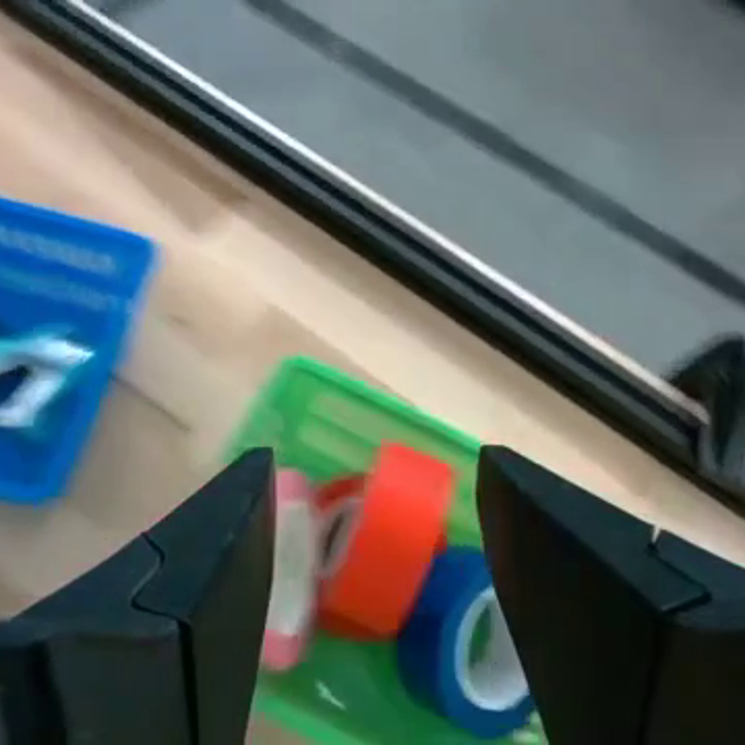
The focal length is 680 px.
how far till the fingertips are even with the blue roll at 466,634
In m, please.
0.082 meters
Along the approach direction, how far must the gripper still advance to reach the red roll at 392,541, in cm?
7.9 centimeters
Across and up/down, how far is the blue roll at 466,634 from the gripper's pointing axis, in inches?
1.4 inches to the right, then 4.1 inches down
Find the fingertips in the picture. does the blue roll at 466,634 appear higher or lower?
lower
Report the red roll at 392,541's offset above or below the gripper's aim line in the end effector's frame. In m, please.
0.066 meters down
